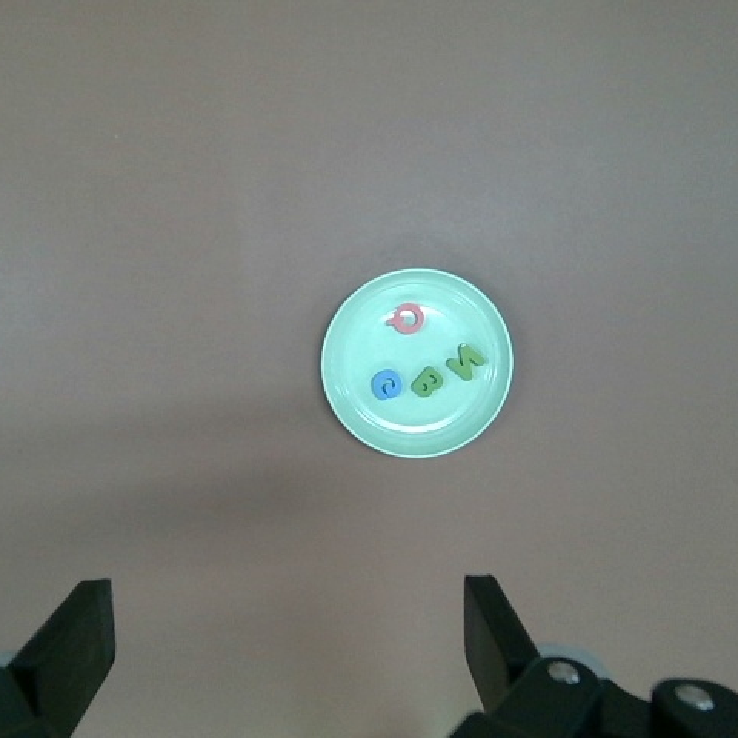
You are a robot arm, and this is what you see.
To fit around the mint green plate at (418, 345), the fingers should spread 20cm.
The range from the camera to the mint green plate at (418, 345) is 63cm.
